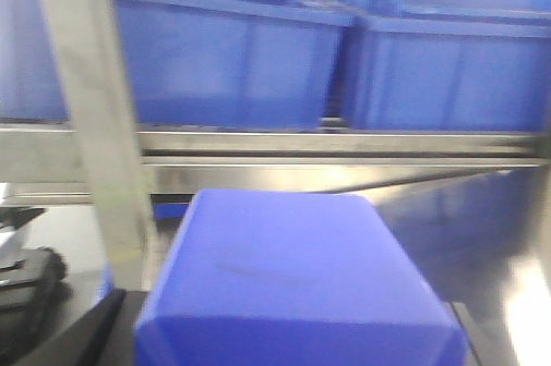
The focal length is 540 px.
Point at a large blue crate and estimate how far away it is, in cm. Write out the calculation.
Position in the image: (300, 352)
Edge pixels: (136, 347), (466, 347)
Size in the image = 466 - 136 = 330 px
Real size ~ 4.3 cm
Depth = focal length * real size / size in the image = 540 * 4.3 / 330 = 7.0 cm
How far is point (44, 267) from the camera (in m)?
1.45
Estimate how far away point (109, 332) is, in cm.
10.2
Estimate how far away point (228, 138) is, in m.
0.66
